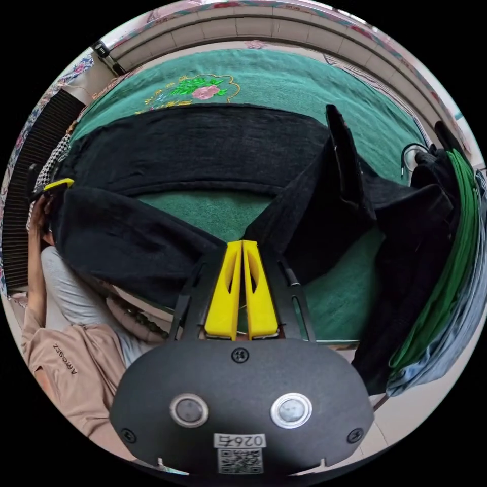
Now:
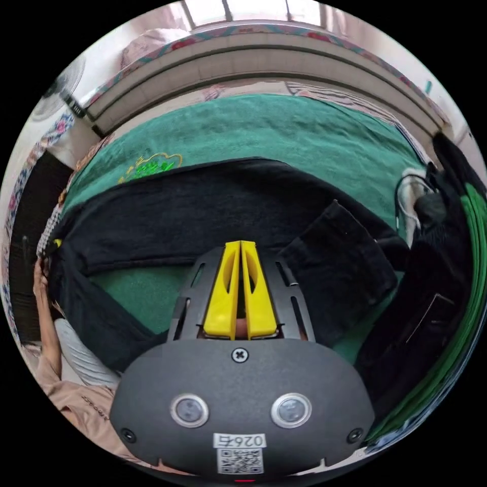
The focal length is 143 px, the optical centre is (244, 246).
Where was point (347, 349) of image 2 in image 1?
[367, 249]
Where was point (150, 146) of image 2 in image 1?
[196, 69]
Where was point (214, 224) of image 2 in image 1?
[265, 118]
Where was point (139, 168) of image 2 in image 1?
[182, 82]
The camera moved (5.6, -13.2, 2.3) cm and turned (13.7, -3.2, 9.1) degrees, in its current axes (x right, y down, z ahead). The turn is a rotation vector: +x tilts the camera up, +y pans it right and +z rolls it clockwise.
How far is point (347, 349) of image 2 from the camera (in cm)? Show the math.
In image 1: (367, 249)
Lens distortion: too large to triangulate
Estimated depth ≈ 14.0 cm
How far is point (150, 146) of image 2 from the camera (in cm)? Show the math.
In image 1: (196, 69)
Lens distortion: too large to triangulate
Estimated depth ≈ 27.0 cm
